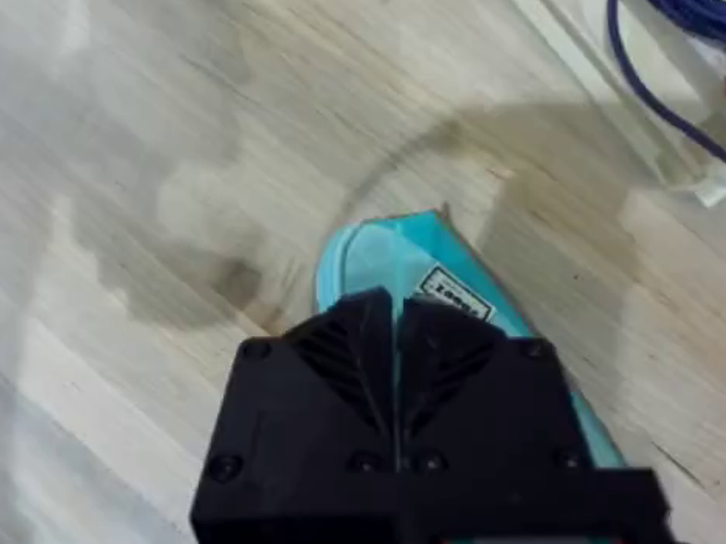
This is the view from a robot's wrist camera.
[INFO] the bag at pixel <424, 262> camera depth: 24.6 cm.
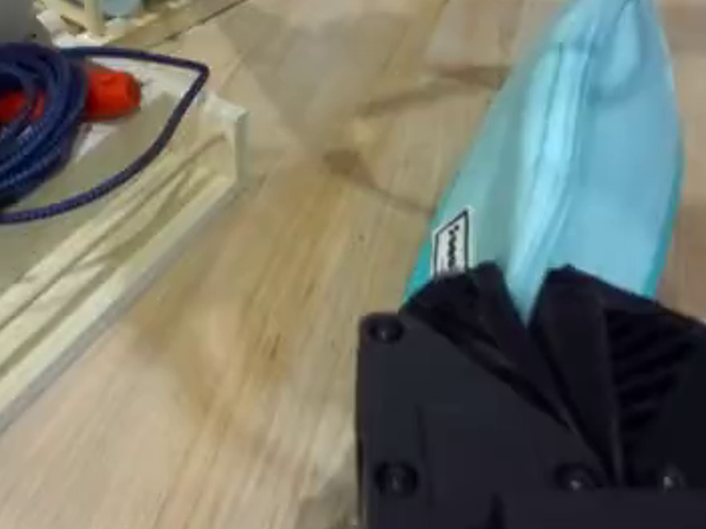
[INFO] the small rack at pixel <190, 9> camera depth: 39.5 cm.
